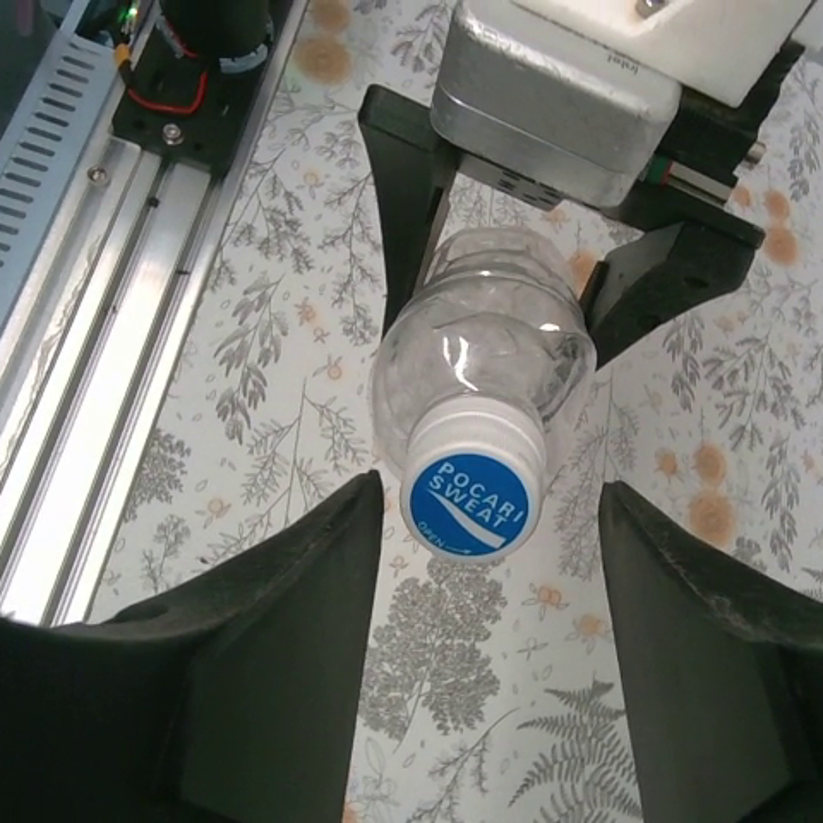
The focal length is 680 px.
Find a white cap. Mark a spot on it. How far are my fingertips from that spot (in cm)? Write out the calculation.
Where the fingertips would meet: at (490, 495), depth ≈ 14.9 cm
White cap: at (474, 470), depth ≈ 13.3 cm
Forward = object depth - fingertip depth = 13.3 - 14.9 = -1.6 cm
Right of the fingertips ≈ -0.3 cm
Down from the fingertips ≈ -0.7 cm
Total distance = √(forward² + right² + down²) = √((-1.6)² + (-0.3)² + (-0.7)²) = 1.8 cm
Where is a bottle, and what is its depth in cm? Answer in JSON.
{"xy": [486, 360], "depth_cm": 16.1}
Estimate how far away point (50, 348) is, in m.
0.38
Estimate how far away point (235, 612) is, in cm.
7.6
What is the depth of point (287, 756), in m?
0.09
